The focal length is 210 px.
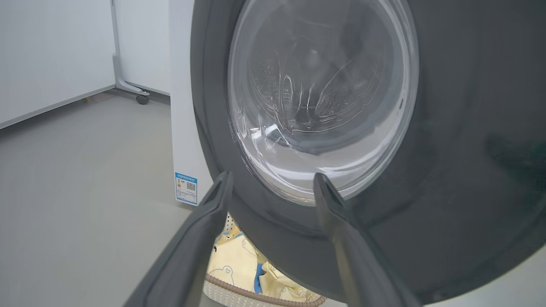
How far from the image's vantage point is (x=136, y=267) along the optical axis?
0.49m

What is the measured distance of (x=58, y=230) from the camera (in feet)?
1.68

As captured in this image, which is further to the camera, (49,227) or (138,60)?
(138,60)

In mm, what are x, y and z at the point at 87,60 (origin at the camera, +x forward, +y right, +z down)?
(943, -857, -413)

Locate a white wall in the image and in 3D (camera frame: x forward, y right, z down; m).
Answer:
(51, 56), at (0.786, -0.875, -0.369)

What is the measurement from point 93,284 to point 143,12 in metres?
1.10

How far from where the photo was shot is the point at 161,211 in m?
0.63

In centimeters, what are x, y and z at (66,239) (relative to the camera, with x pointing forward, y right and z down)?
(49.9, -51.1, 22.7)

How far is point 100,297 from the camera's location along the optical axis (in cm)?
42.2

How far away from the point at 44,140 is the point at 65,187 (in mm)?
316

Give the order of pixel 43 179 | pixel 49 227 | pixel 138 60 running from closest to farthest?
pixel 49 227 → pixel 43 179 → pixel 138 60

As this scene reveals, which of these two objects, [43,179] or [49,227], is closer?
[49,227]

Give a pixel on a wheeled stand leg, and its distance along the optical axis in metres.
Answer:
[128, 87], 1.156 metres

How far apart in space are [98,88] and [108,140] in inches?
15.65

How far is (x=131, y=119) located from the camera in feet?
3.33

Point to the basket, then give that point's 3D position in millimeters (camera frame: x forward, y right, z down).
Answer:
(256, 295), at (366, -27, 259)

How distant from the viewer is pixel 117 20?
1001mm

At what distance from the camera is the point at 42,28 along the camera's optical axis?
723 millimetres

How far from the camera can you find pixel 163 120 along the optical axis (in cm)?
107.7

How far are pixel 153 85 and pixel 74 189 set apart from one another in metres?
0.72
